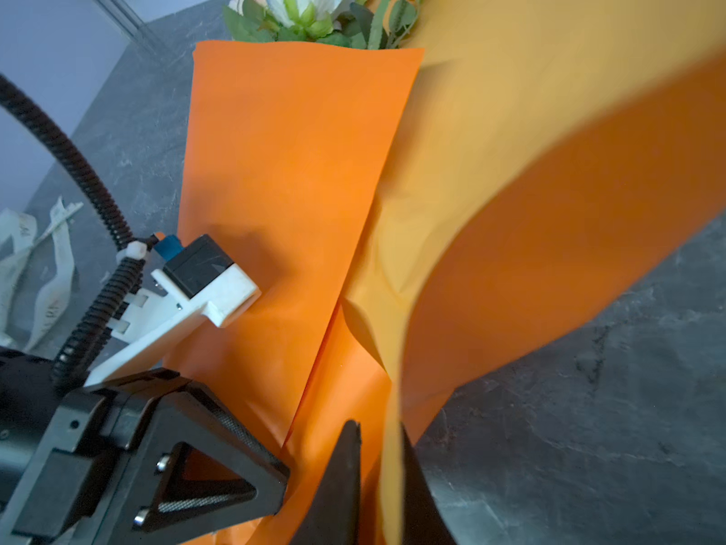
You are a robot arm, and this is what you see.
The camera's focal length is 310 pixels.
Q: What is the direct line distance between the white ribbon seen at (61, 251) and pixel (121, 150), in mm? Leave out the unit.
A: 150
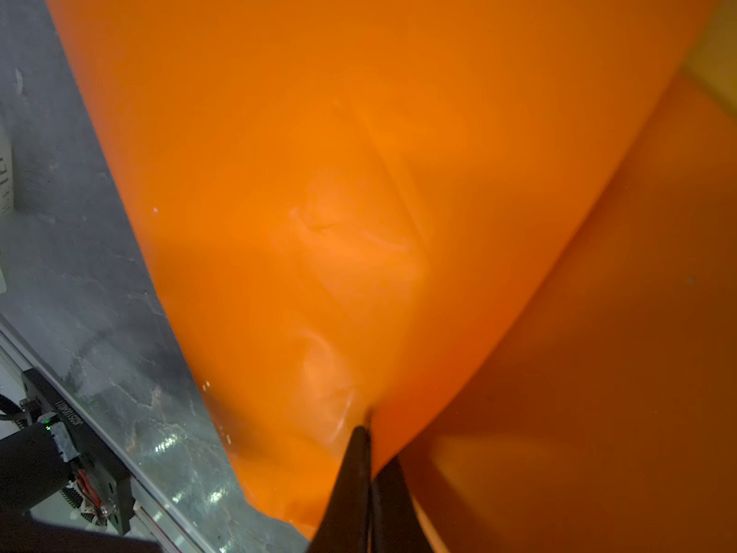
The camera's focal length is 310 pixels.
Q: What is the direct line distance between pixel (94, 266) and pixel (335, 76), in mm? Leave out the unit.
A: 217
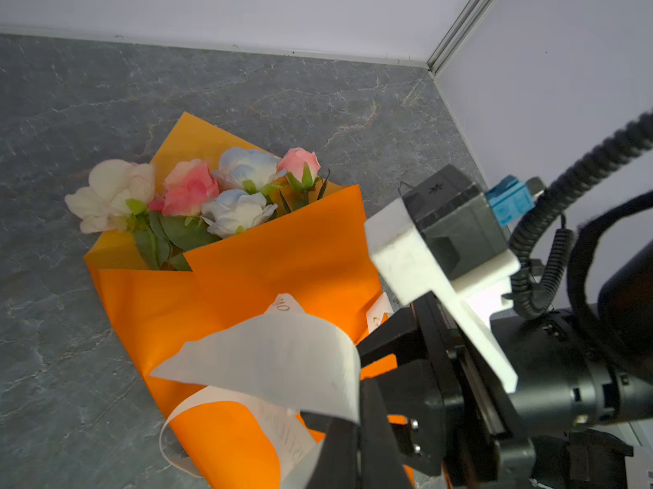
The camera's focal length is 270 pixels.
Q: What is the direct line distance between the bouquet seen at (194, 190) and pixel (257, 439), in mm? Leave out the unit.
A: 255
